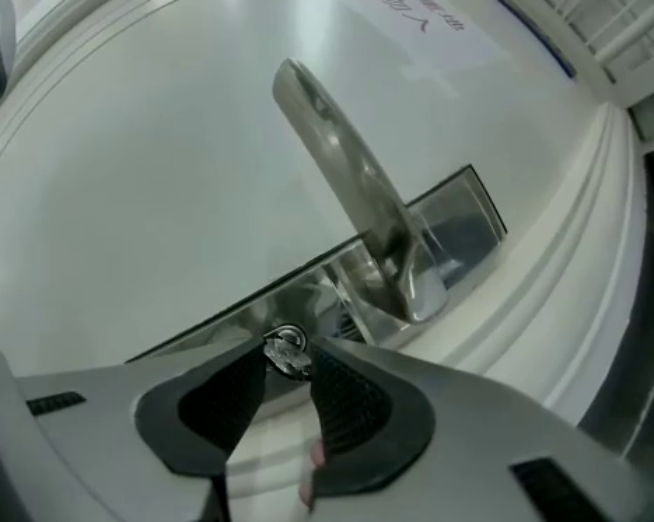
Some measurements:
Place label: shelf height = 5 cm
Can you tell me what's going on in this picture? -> A gripper with black-padded jaws is reaching for the lock beneath a shiny metal lever handle on a white door.
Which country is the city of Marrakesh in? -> Morocco
Determine whether the point at (471, 212) or the lever handle at (356, 179) is closer to the camera. Reply in plain English. -> From the camera's viewpoint, the closer of the point at (471, 212) and the lever handle at (356, 179) is the lever handle at (356, 179).
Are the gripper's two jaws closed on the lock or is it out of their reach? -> The jaws are closed in on the lock, with its metal knob between their tips.
Guess how far the point at (331, 48) is from the lens. Reply in plain English. -> The camera depth at the point at (331, 48) is 14.7 centimetres.
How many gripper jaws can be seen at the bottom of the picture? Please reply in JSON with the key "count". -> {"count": 2}
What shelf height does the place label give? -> The label gives a shelf height of 5 cm.
